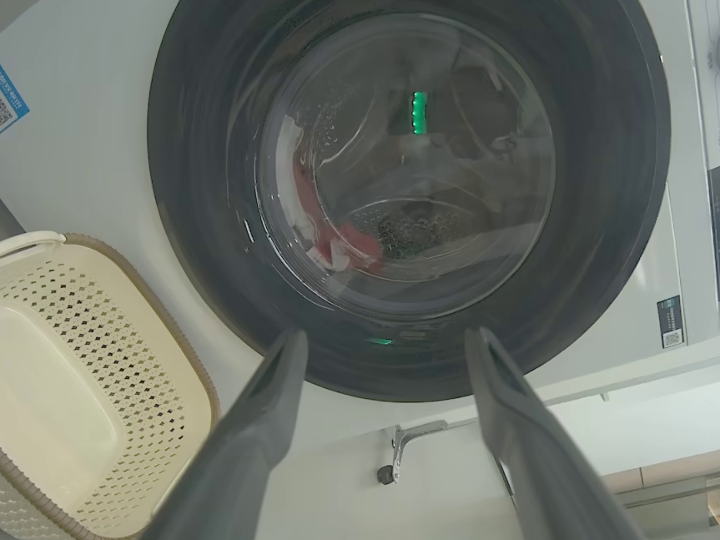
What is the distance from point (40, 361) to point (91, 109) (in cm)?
27.0

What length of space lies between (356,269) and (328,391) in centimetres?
15.7

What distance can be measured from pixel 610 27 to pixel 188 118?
32.8 cm

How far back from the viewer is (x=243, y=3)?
1.032ft

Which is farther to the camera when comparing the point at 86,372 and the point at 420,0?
the point at 86,372

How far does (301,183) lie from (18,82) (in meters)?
0.275

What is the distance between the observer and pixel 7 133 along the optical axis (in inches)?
15.94

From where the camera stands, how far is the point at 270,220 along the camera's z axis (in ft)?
1.385

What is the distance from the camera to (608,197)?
0.334 metres

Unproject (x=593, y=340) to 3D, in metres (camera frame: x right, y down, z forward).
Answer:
(0.256, 0.076, 0.423)

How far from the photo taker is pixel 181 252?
0.399 metres

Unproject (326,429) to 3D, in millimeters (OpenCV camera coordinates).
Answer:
(-39, 196, 491)

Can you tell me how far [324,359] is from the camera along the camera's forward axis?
0.428 metres

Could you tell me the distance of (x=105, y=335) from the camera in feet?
1.497

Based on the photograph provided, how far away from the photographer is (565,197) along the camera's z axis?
0.357 metres

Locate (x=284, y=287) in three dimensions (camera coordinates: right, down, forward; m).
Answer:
(-0.077, 0.018, 0.426)

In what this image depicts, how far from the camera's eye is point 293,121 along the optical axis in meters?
0.389

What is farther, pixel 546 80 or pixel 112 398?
pixel 112 398

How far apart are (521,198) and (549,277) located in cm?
8.2

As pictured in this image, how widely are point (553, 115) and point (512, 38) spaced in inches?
2.72
